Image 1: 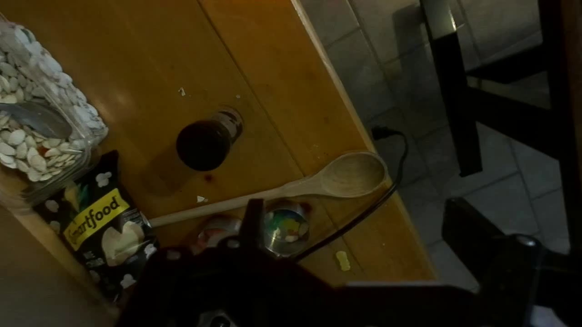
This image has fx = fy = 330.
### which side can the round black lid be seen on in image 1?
left

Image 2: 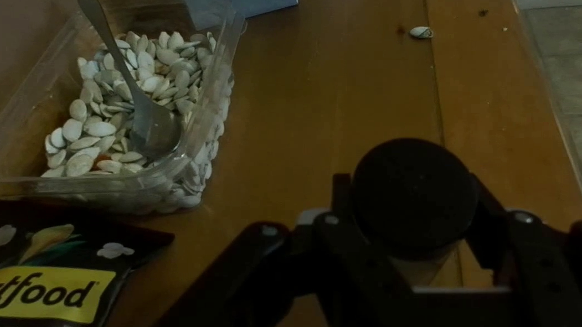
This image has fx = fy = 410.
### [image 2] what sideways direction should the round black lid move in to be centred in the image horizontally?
left

